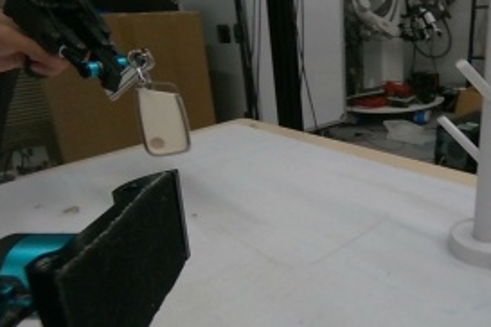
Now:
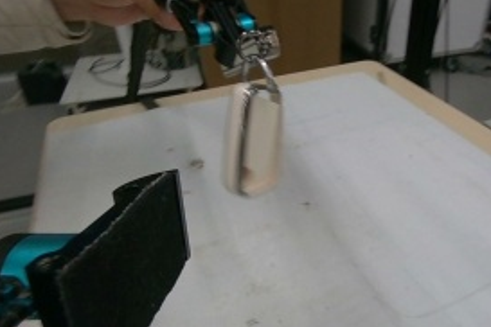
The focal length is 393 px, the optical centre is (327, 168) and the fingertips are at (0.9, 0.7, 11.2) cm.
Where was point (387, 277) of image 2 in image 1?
[278, 246]
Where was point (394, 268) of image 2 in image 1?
[284, 239]
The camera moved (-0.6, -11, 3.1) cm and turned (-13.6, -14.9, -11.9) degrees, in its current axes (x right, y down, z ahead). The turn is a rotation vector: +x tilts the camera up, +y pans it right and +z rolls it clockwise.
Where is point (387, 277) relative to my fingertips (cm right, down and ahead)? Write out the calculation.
Match in image 1: (278, 246)
Lens distortion: small
With the camera's turn undone = (278, 246) rotated by (13.6, 14.9, 11.9) degrees = (375, 151)
Shift in y = 151 - 277 = -126 px
Pixels from centre = 151 - 168 = -17 px
Depth = (focal length * move down - pixels from centre * move ahead) / shift = (393 * (-11) - (-17) * 3.1) / (-126) = (-4323 - (-52.7)) / (-126) = -4270.3 / (-126) = 33.9 cm
Right of the camera = (x - centre x) * depth / focal length = (387 - 327) * 33.9 / 393 = 5.2 cm
Down from the camera = (y - centre y) * depth / focal length = (277 - 168) * 33.9 / 393 = 9.4 cm
Offset = (right, down, depth) - fingertips = (5.2, 9.4, 33.9) - (0.9, 0.7, 11.2) = (4.3, 8.7, 22.7) cm
Would closing now pinch that exact spot? no
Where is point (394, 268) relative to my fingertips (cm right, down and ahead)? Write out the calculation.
Match in image 1: (284, 239)
Lens distortion: small
With the camera's turn undone = (284, 239) rotated by (13.6, 14.9, 11.9) degrees = (383, 146)
Shift in y = 146 - 268 = -122 px
Pixels from centre = 146 - 168 = -22 px
Depth = (focal length * move down - pixels from centre * move ahead) / shift = (393 * (-11) - (-22) * 3.1) / (-122) = (-4323 - (-68.2)) / (-122) = -4254.8 / (-122) = 34.9 cm
Right of the camera = (x - centre x) * depth / focal length = (394 - 327) * 34.9 / 393 = 5.9 cm
Down from the camera = (y - centre y) * depth / focal length = (268 - 168) * 34.9 / 393 = 8.9 cm
Offset = (right, down, depth) - fingertips = (5.9, 8.9, 34.9) - (0.9, 0.7, 11.2) = (5.0, 8.2, 23.7) cm
Would closing now pinch that exact spot? no
